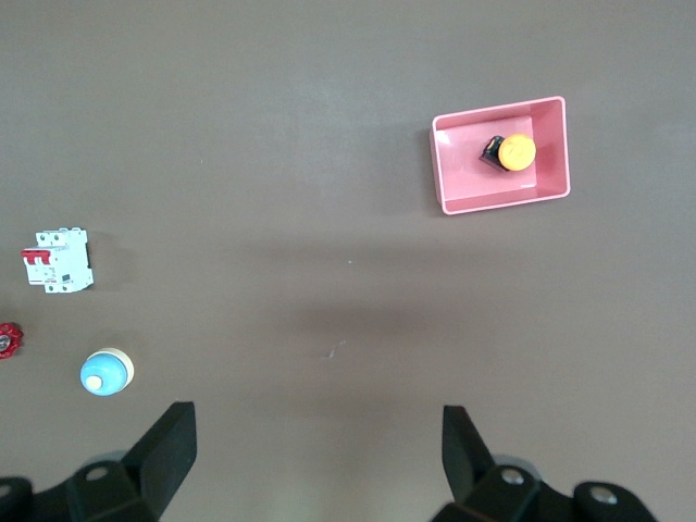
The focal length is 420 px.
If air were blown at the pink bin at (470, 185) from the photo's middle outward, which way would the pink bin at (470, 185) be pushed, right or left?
right
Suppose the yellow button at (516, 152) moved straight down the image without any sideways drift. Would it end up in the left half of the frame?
no
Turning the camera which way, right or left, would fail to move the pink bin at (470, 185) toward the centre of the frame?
left
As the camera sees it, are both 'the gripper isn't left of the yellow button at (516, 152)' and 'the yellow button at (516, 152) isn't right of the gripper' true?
no
